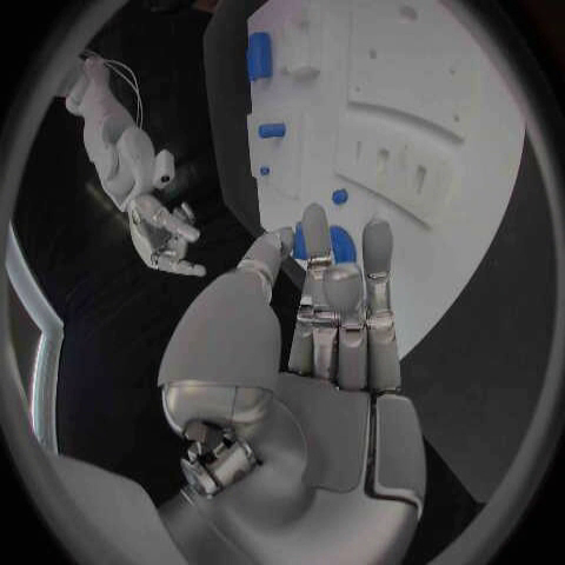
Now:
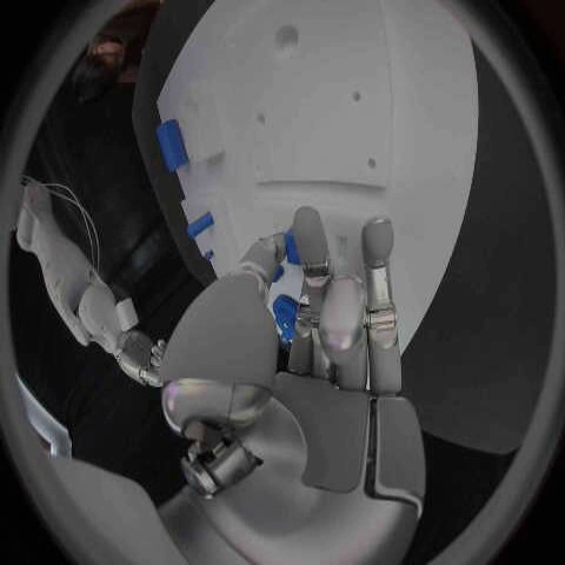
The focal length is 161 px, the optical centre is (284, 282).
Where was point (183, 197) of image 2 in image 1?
[249, 111]
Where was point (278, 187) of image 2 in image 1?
[369, 113]
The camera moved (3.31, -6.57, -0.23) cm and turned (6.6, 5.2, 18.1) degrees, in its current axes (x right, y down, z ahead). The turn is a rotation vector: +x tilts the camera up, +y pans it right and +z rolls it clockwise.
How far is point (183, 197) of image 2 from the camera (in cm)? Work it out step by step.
Same point in image 1: (249, 111)
Lens distortion: too large to triangulate
Depth ≈ 27.4 cm
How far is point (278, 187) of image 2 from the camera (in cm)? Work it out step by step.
Same point in image 1: (369, 113)
Lens distortion: too large to triangulate
Depth ≈ 12.9 cm
